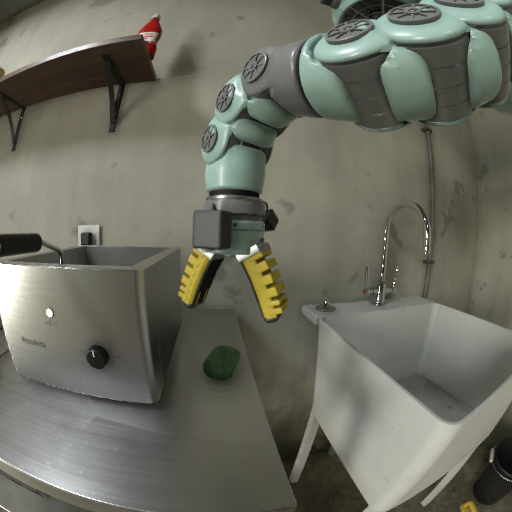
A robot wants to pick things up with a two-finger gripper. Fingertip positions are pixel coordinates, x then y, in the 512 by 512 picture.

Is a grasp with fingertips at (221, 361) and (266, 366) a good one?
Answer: No

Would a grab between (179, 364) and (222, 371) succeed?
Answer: No

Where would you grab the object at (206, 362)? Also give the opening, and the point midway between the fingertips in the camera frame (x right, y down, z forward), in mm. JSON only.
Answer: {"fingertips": [[201, 363], [245, 368]], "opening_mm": 79, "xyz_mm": [-58, 195, 382]}

